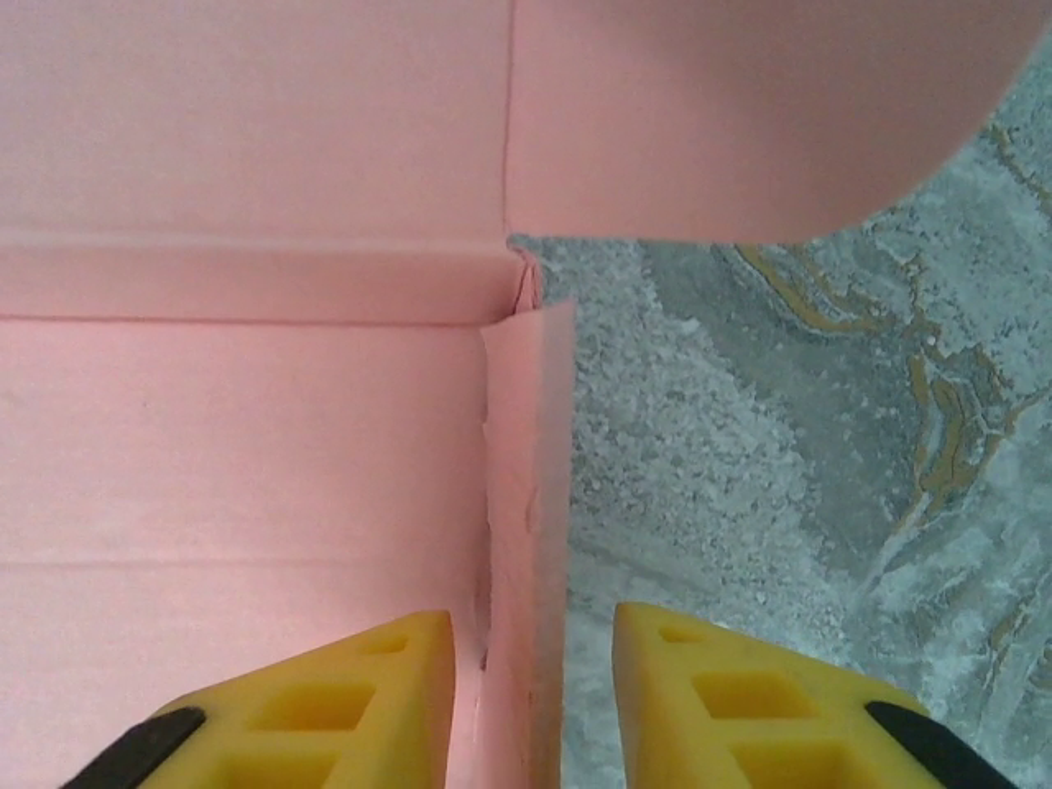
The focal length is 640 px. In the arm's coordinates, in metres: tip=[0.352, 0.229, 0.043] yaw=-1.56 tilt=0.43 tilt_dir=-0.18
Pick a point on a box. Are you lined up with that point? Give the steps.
Box: pixel (286, 369)
Going straight down, the gripper lands at: (535, 638)
Gap right in the picture ≈ -0.041 m
Gap up in the picture ≈ 0.040 m
Picture right, in the arm's axes = (cos(yaw), sin(yaw)) = (cos(-1.56), sin(-1.56)) = (0.011, -1.000)
Picture up, in the arm's axes = (-sin(yaw), cos(yaw)) = (1.000, 0.011)
Move = gap right × picture right + gap up × picture up = -0.041 × (0.011, -1.000) + 0.040 × (1.000, 0.011) = (0.040, 0.041) m
New position = tip + move = (0.352, 0.229) + (0.040, 0.041) = (0.392, 0.270) m
Length of the move = √(0.040² + 0.041²) = 0.057 m
Lined up (within 0.02 m)? 0.057 ≥ 0.02, so no
